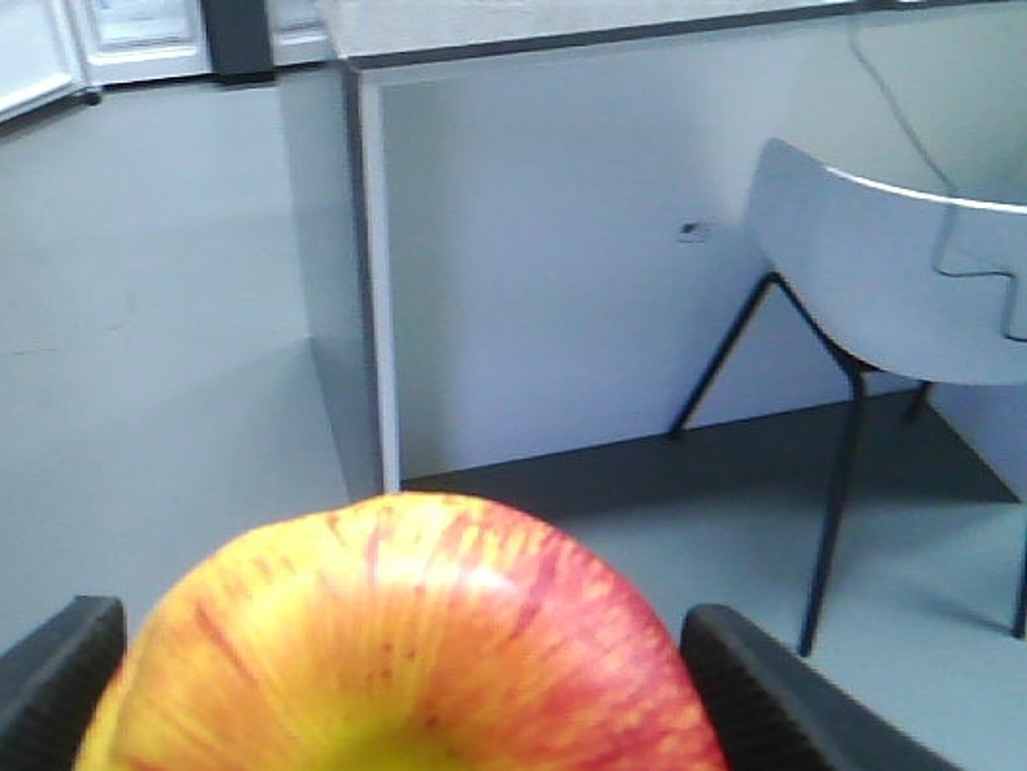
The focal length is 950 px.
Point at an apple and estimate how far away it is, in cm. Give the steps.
Pixel: (399, 712)
Endpoints: (97, 709), (702, 709)
Size in pixels = 702 - 97 = 605 px
Physical size ≈ 6.2 cm
Distance = focal length * physical size / size in pixels = 950 * 6.2 / 605 = 9.7 cm
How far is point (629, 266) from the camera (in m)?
1.52
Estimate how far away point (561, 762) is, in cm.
9.1
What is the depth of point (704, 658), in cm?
10.6
